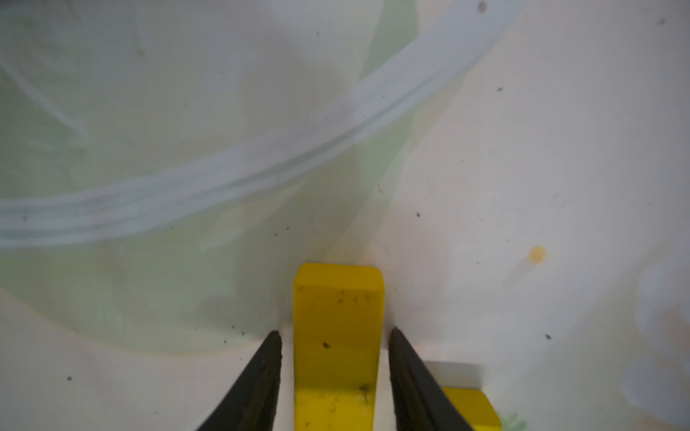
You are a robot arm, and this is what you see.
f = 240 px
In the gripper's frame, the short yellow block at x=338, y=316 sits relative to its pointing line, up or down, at 23mm up.
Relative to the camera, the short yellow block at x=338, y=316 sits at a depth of 78mm.
